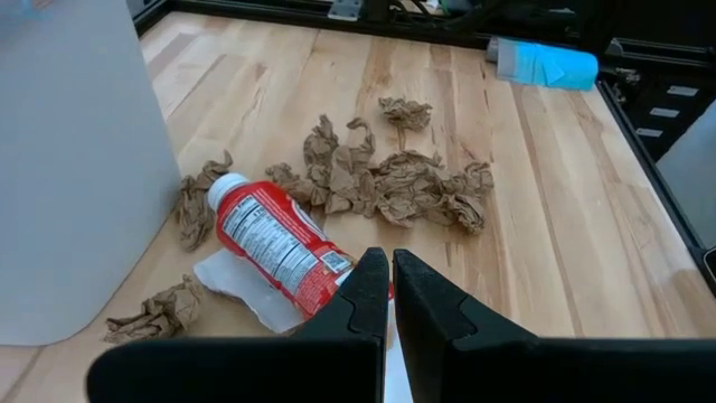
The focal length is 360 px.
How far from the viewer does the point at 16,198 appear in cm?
19.4

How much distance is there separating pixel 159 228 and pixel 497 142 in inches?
15.21

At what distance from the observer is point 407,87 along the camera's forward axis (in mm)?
518

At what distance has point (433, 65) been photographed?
56.9 centimetres

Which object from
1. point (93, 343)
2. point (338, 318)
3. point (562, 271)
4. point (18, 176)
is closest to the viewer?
point (338, 318)

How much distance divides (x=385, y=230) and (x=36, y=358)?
0.280 m

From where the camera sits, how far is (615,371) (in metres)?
0.036

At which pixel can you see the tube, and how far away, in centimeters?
(555, 65), 54.5 centimeters

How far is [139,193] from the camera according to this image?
29.2 cm

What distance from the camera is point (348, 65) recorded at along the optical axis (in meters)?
0.547

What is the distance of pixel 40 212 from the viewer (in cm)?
21.0

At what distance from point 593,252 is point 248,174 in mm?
354

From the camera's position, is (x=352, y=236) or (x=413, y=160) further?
(x=413, y=160)

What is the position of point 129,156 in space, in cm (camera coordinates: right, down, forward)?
(-17.5, -3.7, 27.1)

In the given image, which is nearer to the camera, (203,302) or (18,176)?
(18,176)

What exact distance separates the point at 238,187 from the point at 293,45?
372mm

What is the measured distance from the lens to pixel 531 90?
0.541 metres

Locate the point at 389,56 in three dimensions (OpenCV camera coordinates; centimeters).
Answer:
(4.6, -23.7, 57.5)
